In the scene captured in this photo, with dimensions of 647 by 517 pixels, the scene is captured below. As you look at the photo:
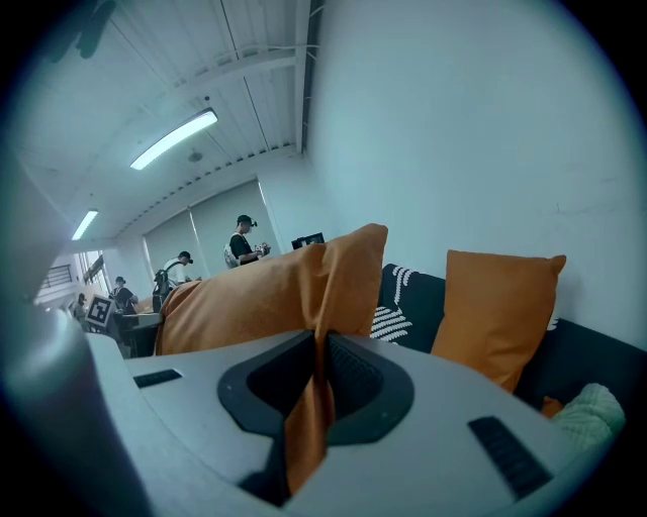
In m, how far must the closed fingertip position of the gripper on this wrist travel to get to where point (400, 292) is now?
0.976

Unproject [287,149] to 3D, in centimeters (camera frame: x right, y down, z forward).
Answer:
(-70.0, -209.8, 262.5)

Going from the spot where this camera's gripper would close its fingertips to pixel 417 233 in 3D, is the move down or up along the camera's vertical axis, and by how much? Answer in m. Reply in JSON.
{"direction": "up", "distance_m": 0.180}

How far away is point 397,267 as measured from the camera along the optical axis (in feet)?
3.320

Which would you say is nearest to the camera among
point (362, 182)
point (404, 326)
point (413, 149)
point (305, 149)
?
point (413, 149)

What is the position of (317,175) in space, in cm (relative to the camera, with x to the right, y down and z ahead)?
(-8.9, -140.4, 247.0)

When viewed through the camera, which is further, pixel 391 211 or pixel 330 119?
pixel 330 119

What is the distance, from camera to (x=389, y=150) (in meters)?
0.744

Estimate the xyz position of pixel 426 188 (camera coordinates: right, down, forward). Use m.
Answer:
(0.496, -0.326, 0.619)

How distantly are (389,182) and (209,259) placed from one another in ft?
11.656

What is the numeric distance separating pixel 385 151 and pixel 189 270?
409.6cm

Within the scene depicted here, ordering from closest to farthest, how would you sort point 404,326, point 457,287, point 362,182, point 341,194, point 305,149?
point 457,287 < point 404,326 < point 362,182 < point 341,194 < point 305,149

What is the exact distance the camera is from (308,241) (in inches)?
86.29

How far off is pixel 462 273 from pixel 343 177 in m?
1.455

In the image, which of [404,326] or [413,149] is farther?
[404,326]

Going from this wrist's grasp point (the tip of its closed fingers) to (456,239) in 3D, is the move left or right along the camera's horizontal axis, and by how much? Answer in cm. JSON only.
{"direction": "right", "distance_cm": 58.8}

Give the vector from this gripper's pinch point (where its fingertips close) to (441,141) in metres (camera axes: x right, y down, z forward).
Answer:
(0.482, -0.512, 0.328)

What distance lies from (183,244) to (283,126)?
3.222 m

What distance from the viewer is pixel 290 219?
2.831 meters

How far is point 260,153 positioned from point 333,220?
6.551ft

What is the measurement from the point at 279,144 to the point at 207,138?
1.326 meters

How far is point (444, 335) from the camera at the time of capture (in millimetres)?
437

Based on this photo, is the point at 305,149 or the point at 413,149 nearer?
the point at 413,149

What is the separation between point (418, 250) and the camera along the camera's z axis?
0.818m

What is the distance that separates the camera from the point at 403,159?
67.4cm

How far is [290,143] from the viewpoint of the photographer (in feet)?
8.415

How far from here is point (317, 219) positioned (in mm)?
2860
